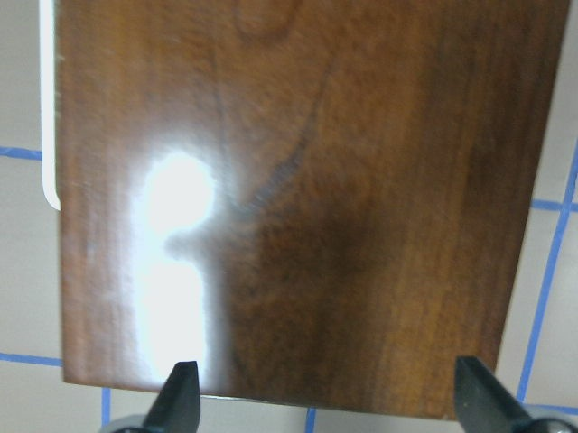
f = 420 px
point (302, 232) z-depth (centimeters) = 23.5
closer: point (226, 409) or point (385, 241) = point (385, 241)
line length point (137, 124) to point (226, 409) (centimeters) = 39.3
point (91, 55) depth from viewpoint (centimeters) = 21.4
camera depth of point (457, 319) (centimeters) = 24.7
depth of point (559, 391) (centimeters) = 51.3
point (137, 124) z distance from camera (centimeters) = 22.1
